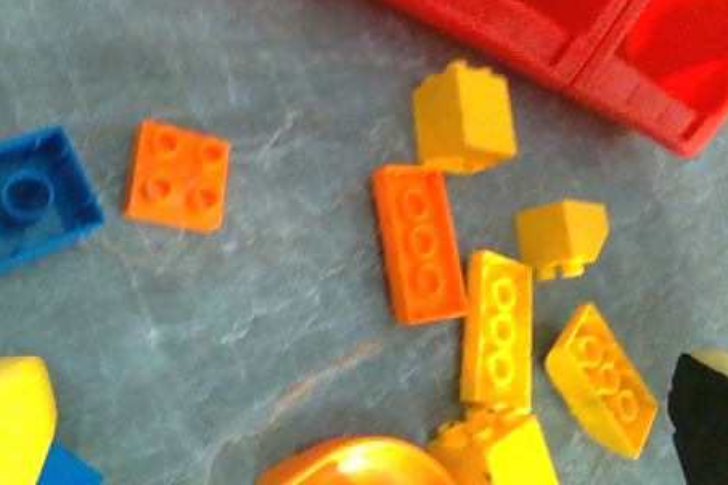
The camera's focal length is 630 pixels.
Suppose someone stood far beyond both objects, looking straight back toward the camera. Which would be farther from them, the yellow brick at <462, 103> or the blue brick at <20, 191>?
The blue brick
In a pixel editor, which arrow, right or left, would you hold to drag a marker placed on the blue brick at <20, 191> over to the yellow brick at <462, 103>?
Right
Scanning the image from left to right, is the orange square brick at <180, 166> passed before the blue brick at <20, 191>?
No
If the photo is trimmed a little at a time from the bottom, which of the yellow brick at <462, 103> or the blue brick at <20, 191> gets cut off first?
The blue brick
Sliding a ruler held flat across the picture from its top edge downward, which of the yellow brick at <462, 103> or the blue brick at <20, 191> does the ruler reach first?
The yellow brick
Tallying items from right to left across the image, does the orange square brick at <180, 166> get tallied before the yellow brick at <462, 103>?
No
